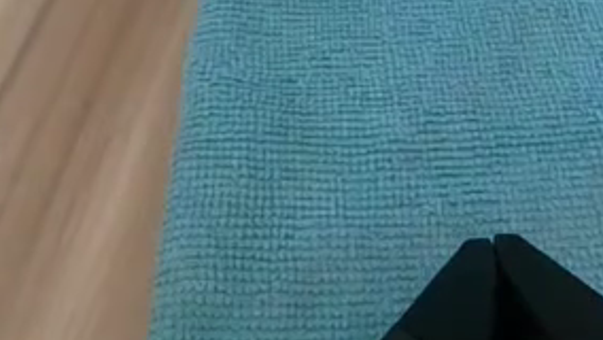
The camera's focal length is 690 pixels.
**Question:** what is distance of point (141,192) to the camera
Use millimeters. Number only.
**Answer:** 138

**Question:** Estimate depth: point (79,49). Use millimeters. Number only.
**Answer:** 161

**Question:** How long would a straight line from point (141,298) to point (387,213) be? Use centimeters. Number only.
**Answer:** 4.5

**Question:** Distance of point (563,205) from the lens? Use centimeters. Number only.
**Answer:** 12.2

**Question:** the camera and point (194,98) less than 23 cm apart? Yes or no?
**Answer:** Yes.

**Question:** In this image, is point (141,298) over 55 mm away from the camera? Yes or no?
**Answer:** Yes.

